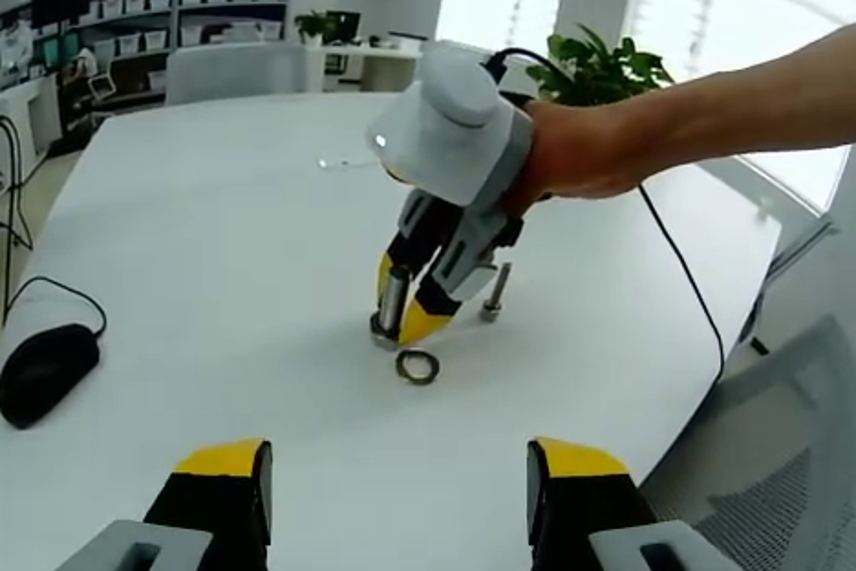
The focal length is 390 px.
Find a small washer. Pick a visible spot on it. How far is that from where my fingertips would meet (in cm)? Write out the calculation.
Where the fingertips would meet: at (398, 457), depth ≈ 11.6 cm
Small washer: at (408, 357), depth ≈ 30.7 cm
Forward = object depth - fingertip depth = 30.7 - 11.6 = 19.1 cm
Right of the fingertips ≈ 1.3 cm
Down from the fingertips ≈ 0.7 cm
Total distance = √(forward² + right² + down²) = √(19.1² + 1.3² + 0.7²) = 19.2 cm
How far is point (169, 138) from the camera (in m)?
0.67
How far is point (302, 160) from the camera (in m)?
0.62
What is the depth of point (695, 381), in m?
0.31
